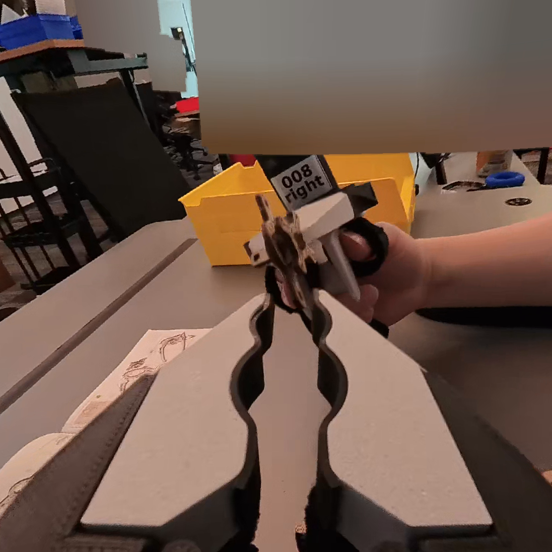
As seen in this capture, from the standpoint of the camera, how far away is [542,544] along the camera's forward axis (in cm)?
5.4

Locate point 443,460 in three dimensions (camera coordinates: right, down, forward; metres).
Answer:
(0.031, 0.034, 0.068)

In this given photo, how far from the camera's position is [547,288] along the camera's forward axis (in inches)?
12.83

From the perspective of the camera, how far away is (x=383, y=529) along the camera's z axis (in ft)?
0.20

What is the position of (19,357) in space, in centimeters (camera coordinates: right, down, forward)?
(-29.1, 9.9, 47.2)

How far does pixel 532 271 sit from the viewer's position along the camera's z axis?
323 mm

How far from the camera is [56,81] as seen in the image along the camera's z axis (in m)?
2.75

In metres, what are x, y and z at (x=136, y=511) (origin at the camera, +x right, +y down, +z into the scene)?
(-0.023, 0.039, 0.062)

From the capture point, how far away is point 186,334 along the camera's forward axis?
44.2 centimetres

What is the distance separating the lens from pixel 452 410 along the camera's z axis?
0.261ft

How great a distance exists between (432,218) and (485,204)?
0.297 ft

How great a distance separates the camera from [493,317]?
13.91 inches

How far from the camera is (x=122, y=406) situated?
0.280ft
